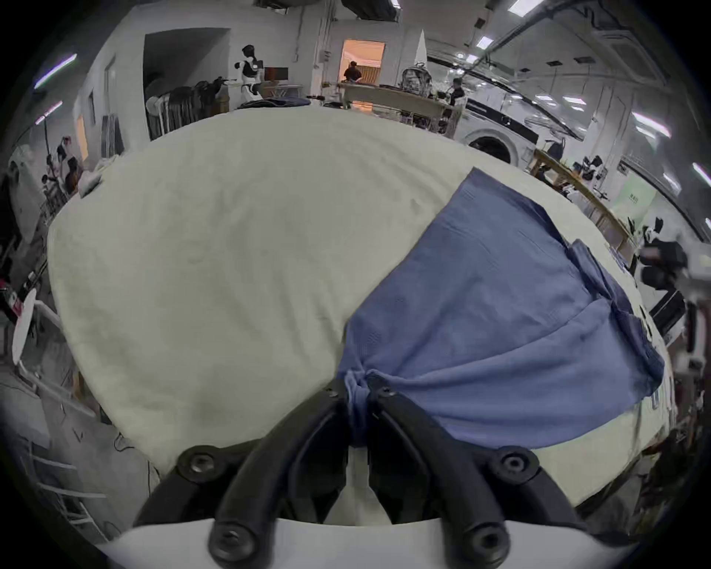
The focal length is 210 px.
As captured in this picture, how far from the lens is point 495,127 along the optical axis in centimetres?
94.4

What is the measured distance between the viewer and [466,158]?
1.609 ft

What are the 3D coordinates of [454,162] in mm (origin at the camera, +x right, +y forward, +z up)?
(234, 411, 292)

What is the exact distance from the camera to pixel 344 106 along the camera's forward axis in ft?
4.436

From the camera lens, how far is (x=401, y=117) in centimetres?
152.2

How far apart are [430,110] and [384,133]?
116.3 cm

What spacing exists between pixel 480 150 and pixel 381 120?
3.194ft

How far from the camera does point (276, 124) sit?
406 mm

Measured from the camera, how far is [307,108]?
66.2cm

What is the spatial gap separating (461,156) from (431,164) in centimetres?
25.7

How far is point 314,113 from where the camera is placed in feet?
1.900

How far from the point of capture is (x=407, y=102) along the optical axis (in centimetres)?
109.2

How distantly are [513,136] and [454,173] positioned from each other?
1326mm

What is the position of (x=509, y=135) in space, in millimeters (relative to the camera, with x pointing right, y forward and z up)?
(1045, 935, 1022)

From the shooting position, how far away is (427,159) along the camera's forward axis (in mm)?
369

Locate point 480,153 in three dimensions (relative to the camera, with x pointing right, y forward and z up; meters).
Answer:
(0.513, 0.660, 0.540)
